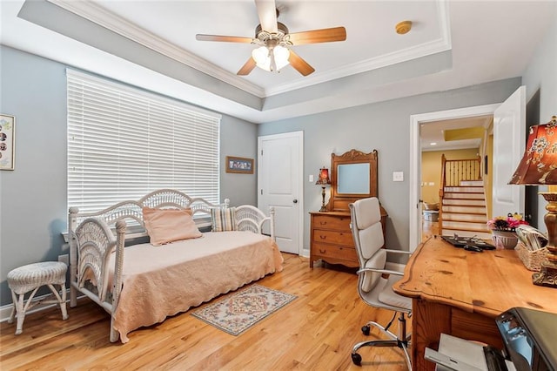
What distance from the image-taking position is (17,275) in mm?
2016

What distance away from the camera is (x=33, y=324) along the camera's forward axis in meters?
2.17

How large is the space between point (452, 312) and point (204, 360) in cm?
157

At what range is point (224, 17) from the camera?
231cm

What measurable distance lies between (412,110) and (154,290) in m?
3.56

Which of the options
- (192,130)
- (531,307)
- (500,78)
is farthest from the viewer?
(192,130)

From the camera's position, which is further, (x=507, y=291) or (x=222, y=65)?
(x=222, y=65)

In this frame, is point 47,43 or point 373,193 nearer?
point 47,43

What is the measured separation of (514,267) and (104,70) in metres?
3.65

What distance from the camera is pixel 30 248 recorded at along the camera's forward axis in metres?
2.35

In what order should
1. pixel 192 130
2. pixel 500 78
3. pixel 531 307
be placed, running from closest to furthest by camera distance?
pixel 531 307, pixel 500 78, pixel 192 130

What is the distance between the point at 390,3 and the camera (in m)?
2.11

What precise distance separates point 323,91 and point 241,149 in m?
1.77

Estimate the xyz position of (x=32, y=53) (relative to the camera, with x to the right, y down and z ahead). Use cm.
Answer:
(-223, -120, 236)

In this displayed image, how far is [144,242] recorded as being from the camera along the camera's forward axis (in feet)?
10.4

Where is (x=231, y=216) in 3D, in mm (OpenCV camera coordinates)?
(-692, 451, 3793)

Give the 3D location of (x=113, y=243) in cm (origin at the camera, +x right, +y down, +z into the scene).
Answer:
(-124, 44, 196)

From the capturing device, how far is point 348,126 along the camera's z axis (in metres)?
3.89

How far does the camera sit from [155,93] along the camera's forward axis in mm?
3324

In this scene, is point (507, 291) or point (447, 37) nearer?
point (507, 291)

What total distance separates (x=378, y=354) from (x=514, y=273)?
1061mm

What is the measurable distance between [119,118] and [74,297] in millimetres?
1924

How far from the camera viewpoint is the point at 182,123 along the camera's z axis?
3676 mm
